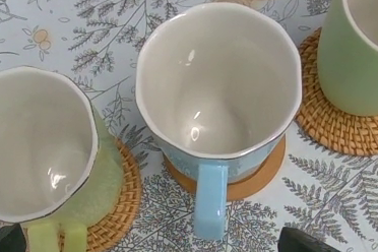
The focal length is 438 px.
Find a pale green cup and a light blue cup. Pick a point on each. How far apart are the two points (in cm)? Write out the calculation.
Pale green cup: at (23, 142), depth: about 28.7 cm
Light blue cup: at (218, 82), depth: about 29.1 cm
Difference in the image plane: about 13.5 cm
Depth difference = 29.1 - 28.7 = 0.4 cm
Distance = sqrt(difference in the image plane^2 + depth difference^2) = sqrt(13.5^2 + 0.4^2) = 13.5 cm
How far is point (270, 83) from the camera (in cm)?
24.4
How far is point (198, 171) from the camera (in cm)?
21.8
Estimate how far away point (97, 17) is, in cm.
36.5
